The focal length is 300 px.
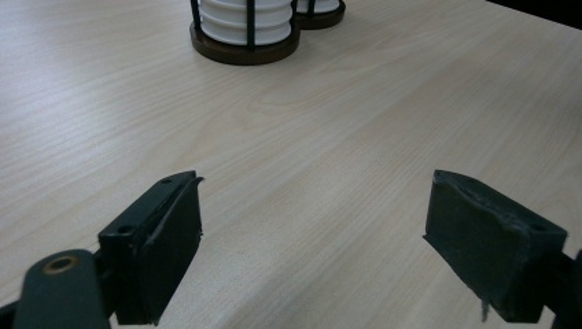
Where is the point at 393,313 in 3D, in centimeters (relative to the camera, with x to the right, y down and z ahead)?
(4.6, 6.7, 13.4)

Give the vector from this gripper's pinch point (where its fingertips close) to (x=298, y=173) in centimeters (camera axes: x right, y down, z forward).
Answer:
(-0.5, -0.2, 7.2)

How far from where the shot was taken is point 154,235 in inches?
2.61

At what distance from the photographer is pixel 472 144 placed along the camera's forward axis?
0.22 meters

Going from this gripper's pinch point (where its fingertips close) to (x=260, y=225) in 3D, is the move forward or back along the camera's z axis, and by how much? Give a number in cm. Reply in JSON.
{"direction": "forward", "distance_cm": 4.5}

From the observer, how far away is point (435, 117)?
23.8cm

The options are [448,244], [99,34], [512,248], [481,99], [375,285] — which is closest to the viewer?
[512,248]

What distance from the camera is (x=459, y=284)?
14.5 cm

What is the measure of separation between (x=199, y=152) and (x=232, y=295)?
3.66 inches

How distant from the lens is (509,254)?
67 millimetres

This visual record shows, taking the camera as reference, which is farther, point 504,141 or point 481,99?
point 481,99

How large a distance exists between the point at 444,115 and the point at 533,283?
200mm

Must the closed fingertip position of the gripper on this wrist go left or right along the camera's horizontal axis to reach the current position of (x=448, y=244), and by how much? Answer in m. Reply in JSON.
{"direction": "right", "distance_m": 0.037}

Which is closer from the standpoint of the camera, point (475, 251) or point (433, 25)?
point (475, 251)

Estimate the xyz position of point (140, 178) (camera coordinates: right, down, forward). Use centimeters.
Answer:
(-8.7, 0.8, 17.2)

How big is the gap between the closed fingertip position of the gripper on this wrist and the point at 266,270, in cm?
5.6

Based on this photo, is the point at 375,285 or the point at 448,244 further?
the point at 375,285

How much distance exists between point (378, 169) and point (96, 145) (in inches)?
7.07

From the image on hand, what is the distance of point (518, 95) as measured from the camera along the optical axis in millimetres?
272

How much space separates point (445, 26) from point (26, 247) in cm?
44.4

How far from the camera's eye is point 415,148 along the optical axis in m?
0.21

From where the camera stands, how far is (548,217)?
0.18 m

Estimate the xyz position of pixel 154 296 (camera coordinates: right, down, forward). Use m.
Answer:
(-0.031, 0.030, 0.066)

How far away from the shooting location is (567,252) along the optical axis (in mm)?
162

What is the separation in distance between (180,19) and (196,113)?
166 millimetres

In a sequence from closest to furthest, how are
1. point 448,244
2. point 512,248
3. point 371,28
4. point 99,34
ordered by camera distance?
point 512,248 < point 448,244 < point 99,34 < point 371,28
